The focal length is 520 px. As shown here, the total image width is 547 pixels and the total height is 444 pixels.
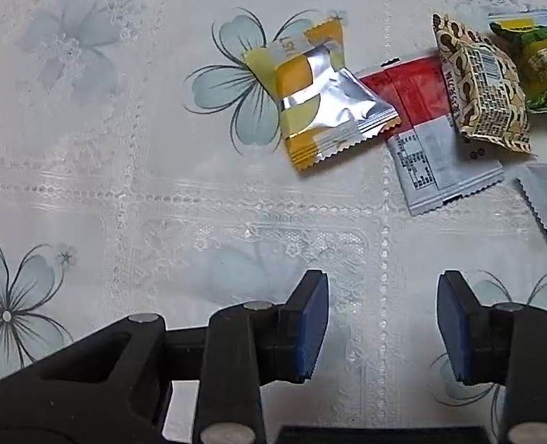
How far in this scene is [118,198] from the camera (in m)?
0.252

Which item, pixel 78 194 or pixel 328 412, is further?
pixel 78 194

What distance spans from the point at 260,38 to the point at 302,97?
50mm

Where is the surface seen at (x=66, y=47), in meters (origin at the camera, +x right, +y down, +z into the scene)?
(-0.123, -0.094, 0.273)

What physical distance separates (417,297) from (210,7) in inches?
7.28

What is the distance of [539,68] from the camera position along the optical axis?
220 millimetres

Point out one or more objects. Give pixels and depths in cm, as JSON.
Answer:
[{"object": "brown nut packet", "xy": [481, 86], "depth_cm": 21.1}, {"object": "yellow-and-silver packet", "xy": [318, 94], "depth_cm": 23.5}]

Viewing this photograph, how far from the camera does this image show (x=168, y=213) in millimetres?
248

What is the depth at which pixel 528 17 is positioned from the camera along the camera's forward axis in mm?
233

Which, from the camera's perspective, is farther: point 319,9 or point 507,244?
point 319,9

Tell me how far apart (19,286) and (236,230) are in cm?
12.1

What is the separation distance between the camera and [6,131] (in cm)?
26.7

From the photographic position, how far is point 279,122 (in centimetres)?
23.7

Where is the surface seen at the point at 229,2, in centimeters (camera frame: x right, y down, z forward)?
(-2.8, -11.7, 26.7)

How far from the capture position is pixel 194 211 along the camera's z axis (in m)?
0.246

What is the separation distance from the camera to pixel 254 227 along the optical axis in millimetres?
242

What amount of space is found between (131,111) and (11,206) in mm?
85
